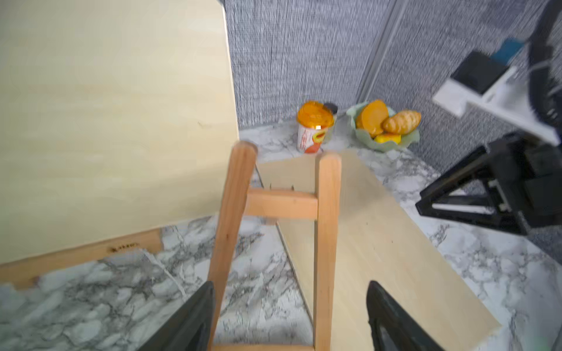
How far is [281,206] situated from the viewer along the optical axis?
0.16m

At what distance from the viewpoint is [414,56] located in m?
0.61

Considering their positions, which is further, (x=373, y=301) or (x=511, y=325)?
(x=511, y=325)

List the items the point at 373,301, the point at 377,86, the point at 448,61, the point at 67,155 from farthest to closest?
the point at 377,86, the point at 448,61, the point at 67,155, the point at 373,301

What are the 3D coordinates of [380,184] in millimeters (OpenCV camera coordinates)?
(238, 13, 504)

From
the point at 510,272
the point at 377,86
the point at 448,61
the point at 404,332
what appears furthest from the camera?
the point at 377,86

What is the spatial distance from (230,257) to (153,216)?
7.84 inches

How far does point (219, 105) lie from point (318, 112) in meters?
0.27

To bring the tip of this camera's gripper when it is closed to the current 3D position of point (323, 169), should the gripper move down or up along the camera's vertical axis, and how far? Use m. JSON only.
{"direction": "up", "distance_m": 0.057}

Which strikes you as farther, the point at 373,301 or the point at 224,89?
the point at 224,89

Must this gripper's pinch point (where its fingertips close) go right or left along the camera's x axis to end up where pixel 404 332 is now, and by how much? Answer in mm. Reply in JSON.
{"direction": "right", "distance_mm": 39}

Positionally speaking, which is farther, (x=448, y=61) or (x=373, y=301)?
(x=448, y=61)

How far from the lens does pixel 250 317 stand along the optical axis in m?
0.28

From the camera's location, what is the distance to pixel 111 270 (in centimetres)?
29.5

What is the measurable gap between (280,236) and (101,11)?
0.36 m

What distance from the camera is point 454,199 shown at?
7.63 inches

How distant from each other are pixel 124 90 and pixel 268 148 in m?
0.34

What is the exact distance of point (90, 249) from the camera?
0.868ft

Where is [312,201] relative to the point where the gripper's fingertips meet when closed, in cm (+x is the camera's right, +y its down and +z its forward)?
(2.1, -3.3, 6.9)

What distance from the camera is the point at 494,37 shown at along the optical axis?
18.12 inches

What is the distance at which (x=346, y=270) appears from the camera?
0.34 m

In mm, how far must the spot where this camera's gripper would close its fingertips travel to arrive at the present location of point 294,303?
244

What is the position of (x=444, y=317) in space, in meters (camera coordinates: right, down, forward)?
(0.257, 0.212, 0.319)

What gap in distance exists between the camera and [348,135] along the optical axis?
638 millimetres

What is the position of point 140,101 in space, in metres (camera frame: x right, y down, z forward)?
(-0.186, -0.092, 0.247)

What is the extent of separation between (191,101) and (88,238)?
9.04 inches

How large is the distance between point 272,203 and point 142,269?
0.910ft
